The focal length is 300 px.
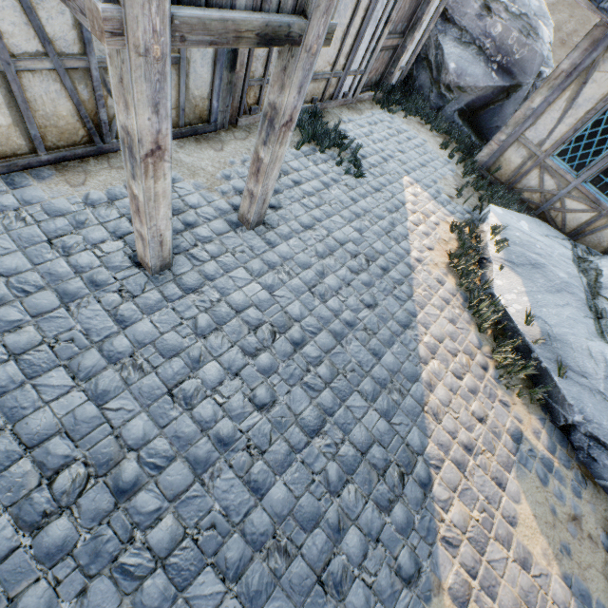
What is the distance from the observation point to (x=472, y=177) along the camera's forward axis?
23.1ft

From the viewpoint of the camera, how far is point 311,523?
266 centimetres

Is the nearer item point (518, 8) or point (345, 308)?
point (345, 308)

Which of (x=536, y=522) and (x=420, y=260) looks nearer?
(x=536, y=522)

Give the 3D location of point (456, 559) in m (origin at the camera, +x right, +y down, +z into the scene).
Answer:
(1.47, 2.46, 2.93)

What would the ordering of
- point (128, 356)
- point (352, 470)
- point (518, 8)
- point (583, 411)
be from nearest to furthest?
point (128, 356) < point (352, 470) < point (583, 411) < point (518, 8)

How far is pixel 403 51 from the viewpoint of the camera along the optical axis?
7023 mm

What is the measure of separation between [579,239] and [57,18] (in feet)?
31.1

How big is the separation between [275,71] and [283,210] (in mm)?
1971

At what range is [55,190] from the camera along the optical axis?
3.38 m

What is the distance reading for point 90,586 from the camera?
2.04m

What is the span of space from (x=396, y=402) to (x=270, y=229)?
276 centimetres

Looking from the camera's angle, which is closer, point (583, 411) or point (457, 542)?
point (457, 542)

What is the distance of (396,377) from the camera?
3734 millimetres

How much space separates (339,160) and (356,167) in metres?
0.37

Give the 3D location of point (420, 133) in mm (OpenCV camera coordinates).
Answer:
(2923, -4284, 7637)

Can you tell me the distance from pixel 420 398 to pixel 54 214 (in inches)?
182

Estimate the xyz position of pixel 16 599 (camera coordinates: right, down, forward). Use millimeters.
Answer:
(-1802, 1856, 1906)

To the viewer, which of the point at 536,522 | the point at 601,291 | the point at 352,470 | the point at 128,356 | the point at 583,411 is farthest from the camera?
the point at 601,291

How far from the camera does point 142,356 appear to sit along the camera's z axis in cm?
285

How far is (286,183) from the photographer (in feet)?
15.9

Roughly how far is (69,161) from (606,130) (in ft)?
29.6

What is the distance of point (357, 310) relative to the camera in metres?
4.05
